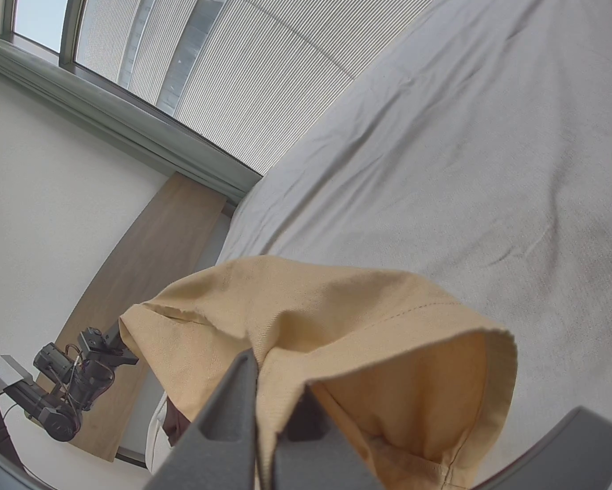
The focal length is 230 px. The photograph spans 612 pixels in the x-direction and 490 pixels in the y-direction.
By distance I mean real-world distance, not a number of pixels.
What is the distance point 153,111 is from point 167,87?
0.185 meters

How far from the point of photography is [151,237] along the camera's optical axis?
3.258 feet

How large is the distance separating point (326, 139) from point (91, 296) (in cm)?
112.6

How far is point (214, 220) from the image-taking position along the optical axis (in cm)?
129.0

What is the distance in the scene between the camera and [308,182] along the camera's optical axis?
670 millimetres

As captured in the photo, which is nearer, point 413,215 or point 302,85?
point 413,215

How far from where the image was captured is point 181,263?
3.421ft

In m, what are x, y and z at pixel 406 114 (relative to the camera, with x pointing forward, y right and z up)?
(0.419, 0.214, 0.257)

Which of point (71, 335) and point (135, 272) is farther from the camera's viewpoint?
point (135, 272)

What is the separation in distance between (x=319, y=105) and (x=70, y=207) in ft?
4.638

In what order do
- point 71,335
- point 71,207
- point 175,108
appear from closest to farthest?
1. point 71,335
2. point 71,207
3. point 175,108

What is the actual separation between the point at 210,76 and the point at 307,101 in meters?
0.535

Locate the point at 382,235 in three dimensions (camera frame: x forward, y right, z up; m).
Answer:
(0.334, 0.111, 0.013)

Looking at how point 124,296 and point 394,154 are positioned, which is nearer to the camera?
point 394,154

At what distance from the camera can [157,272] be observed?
0.940 meters

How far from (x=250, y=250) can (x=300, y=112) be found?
0.797 m

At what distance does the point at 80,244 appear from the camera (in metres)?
0.763

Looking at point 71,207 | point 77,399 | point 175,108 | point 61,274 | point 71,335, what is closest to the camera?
point 77,399

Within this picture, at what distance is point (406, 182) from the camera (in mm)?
342

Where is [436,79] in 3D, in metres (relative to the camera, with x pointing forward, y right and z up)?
(0.377, 0.280, 0.322)

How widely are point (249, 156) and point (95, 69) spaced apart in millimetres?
1237

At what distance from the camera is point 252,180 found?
1331mm

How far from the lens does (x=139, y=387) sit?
2.190ft
